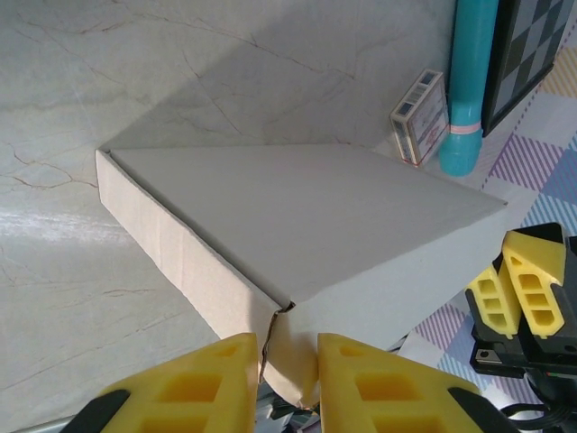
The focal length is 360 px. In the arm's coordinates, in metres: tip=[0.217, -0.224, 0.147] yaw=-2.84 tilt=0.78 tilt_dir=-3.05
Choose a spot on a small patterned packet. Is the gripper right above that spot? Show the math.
Small patterned packet: at (421, 118)
Where the gripper would land: (212, 286)
Error right in the image ≈ 0.277 m
Error up in the image ≈ -0.030 m (measured in the arm's xy plane; from this camera angle, the point appears above the landing spot)
Image right, in the arm's axes = (cos(yaw), sin(yaw)) = (cos(-2.84), sin(-2.84)) = (-0.955, -0.297)
Image up, in the arm's axes = (-sin(yaw), cos(yaw)) = (0.297, -0.955)
Move = error right × image right + error up × image up = 0.277 × (-0.955, -0.297) + (-0.030) × (0.297, -0.955) = (-0.273, -0.054) m
New position = tip + move = (0.217, -0.224) + (-0.273, -0.054) = (-0.056, -0.278) m
Distance to move = √((-0.273)² + (-0.054)²) = 0.278 m
Lined up (within 0.02 m)? 0.278 ≥ 0.02, so no
